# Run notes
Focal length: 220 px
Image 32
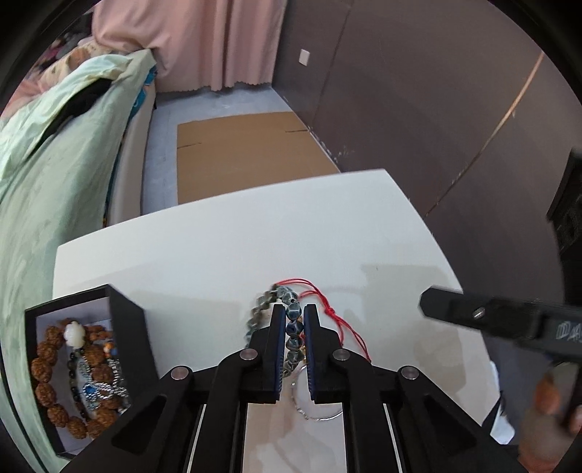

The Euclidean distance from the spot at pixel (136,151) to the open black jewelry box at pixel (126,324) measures 0.731 meters.
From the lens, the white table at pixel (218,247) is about 0.191 meters away.
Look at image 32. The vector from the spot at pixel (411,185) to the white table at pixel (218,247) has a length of 0.648 meters.
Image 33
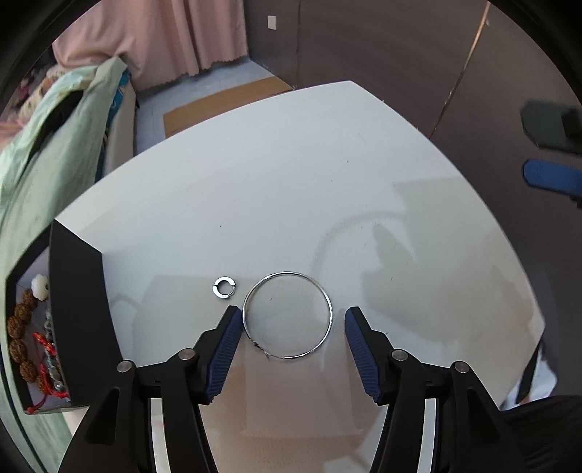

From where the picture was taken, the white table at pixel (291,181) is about 0.156 meters away.
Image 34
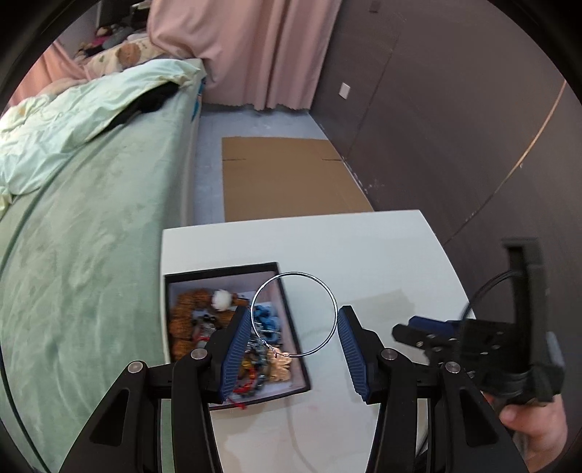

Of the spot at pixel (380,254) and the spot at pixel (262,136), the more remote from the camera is the spot at pixel (262,136).
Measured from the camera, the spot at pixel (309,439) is 0.166 meters away.
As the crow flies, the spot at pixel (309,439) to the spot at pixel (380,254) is 0.257 meters.
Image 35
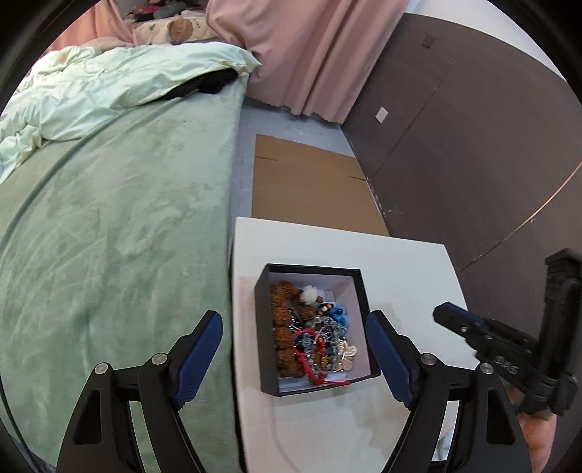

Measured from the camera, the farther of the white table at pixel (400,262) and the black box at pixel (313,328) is the white table.
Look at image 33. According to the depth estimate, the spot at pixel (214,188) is 0.155 meters from the camera.
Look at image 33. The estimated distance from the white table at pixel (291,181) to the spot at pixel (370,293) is 0.094 meters.
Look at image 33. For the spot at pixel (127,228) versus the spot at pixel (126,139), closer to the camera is the spot at pixel (127,228).
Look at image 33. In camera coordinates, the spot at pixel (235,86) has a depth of 0.970 meters.
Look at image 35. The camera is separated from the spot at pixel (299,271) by 0.217 meters.
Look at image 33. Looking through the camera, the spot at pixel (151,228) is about 0.143 meters away.
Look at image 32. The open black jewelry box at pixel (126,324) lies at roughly 0.108 meters from the camera.
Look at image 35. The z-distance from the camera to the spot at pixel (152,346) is 0.178 meters.
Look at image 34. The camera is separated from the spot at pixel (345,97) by 1.058 meters.
